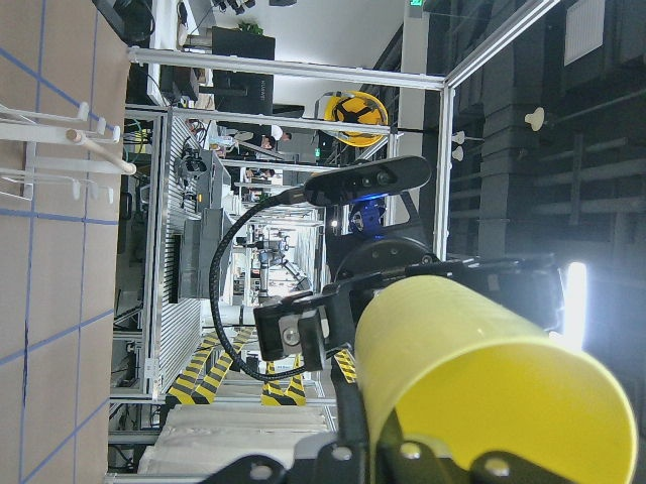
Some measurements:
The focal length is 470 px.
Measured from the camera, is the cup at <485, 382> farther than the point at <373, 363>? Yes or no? Yes
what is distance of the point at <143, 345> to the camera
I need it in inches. 72.2 in from the camera.
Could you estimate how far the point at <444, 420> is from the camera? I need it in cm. The camera is 19.8 cm from the point at <444, 420>.
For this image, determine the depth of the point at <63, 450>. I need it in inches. I'd say 39.4 in.
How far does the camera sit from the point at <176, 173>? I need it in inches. 79.1 in, roughly.
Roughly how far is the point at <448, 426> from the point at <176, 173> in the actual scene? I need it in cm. Somewhere around 197.5 cm.
